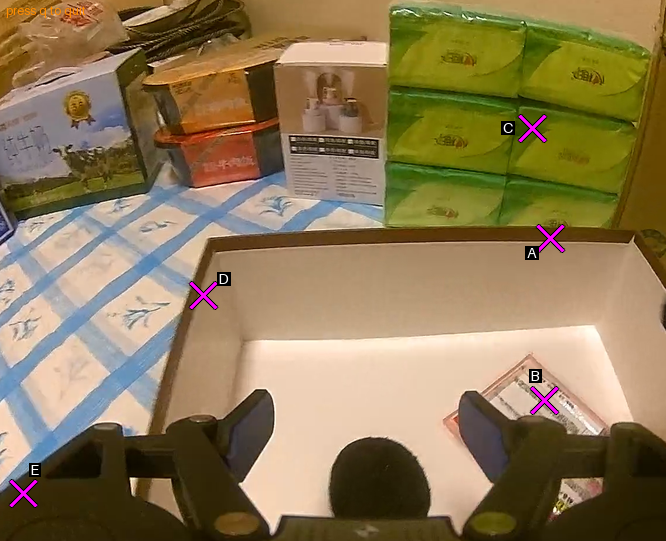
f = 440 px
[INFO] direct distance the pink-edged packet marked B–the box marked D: 27.4 centimeters
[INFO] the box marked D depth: 28.8 centimeters
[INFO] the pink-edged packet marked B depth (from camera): 31.3 centimeters
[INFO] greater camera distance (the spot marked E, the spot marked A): The spot marked A
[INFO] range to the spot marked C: 38.8 centimeters
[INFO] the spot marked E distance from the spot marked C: 45.6 centimeters
